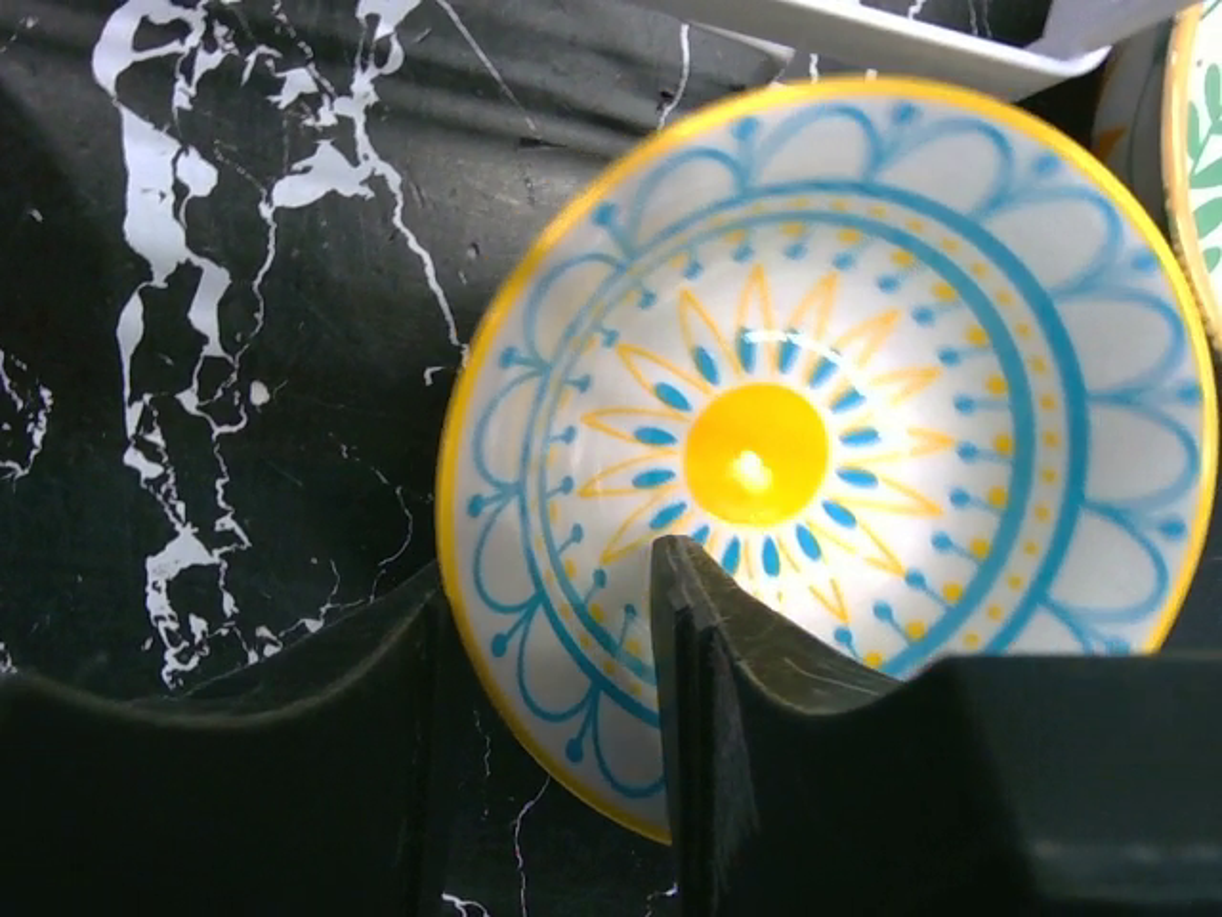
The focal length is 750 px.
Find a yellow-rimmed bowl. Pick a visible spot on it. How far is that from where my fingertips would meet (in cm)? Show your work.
Where the fingertips would meet: at (571, 550), depth ≈ 14.9 cm
Yellow-rimmed bowl: at (821, 287), depth ≈ 13.8 cm
Forward = object depth - fingertip depth = 13.8 - 14.9 = -1.1 cm
Right of the fingertips ≈ 4.7 cm
Down from the fingertips ≈ -4.9 cm
Distance = √(forward² + right² + down²) = √((-1.1)² + 4.7² + (-4.9)²) = 6.9 cm
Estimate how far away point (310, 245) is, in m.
0.15
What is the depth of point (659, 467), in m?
0.15
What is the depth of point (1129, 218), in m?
0.11
